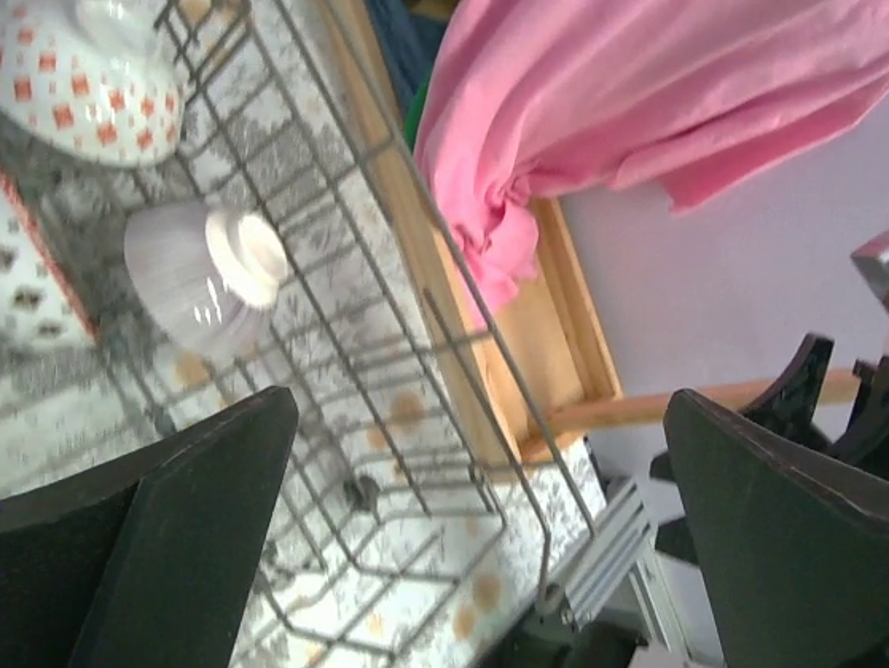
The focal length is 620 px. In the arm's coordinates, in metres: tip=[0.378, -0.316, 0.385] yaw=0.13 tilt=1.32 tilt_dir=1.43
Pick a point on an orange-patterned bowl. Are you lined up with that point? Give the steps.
Orange-patterned bowl: at (77, 69)
Going straight down, the gripper lands at: (51, 475)
Offset right in the image ≈ -0.056 m, after correcting for the viewing angle (in raw pixels, the point is right of the landing spot)
Offset up in the image ≈ 0.217 m
Image right, in the arm's axes = (cos(yaw), sin(yaw)) = (cos(0.13), sin(0.13)) = (0.992, 0.130)
Image up, in the arm's axes = (-sin(yaw), cos(yaw)) = (-0.130, 0.992)
Move = offset right · image right + offset up · image up = -0.056 · (0.992, 0.130) + 0.217 · (-0.130, 0.992) = (-0.084, 0.208) m
Goal = tip + move = (0.378, -0.316) + (-0.084, 0.208) = (0.294, -0.108) m
Length of the move = √((-0.084)² + 0.208²) = 0.224 m
Lined up (within 0.02 m)? 0.224 ≥ 0.02, so no
